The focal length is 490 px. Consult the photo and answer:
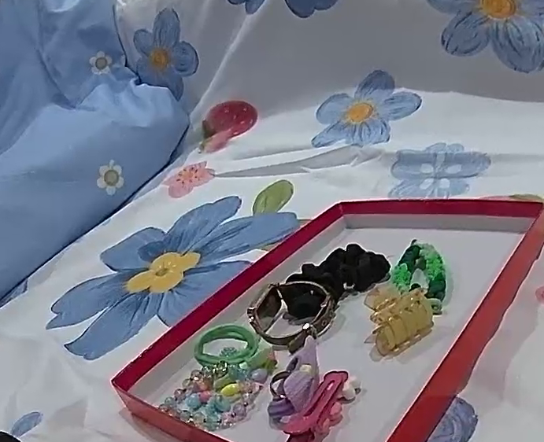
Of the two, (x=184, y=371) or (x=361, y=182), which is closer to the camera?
(x=184, y=371)

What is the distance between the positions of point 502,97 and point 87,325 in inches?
20.90

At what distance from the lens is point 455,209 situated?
15.79 inches

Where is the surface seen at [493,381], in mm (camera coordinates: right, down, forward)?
(115, 82, 225)

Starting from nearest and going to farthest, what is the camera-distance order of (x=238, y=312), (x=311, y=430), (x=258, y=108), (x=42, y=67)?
(x=311, y=430)
(x=238, y=312)
(x=258, y=108)
(x=42, y=67)

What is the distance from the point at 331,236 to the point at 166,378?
20.9cm

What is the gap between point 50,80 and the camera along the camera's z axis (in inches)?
33.43

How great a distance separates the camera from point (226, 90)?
2.536 feet

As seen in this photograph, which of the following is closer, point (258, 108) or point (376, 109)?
point (376, 109)

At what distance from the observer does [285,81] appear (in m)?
0.706

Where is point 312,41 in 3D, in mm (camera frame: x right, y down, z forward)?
(48, -257, 656)

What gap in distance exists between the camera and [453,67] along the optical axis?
0.558m

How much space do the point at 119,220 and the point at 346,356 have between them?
18.93 inches

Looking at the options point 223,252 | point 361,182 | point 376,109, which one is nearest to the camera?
point 223,252

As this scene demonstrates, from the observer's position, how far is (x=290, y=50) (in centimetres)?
68.0

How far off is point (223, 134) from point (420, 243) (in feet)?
1.569

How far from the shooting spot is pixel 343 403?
25.0 centimetres

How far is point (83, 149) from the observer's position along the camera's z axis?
716 mm

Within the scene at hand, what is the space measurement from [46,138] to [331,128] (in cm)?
47.0

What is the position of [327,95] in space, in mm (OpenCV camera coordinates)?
(73, -181, 676)

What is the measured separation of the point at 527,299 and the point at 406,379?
103 millimetres

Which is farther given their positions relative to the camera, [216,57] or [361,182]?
[216,57]

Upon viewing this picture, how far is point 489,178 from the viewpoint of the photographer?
45.4cm
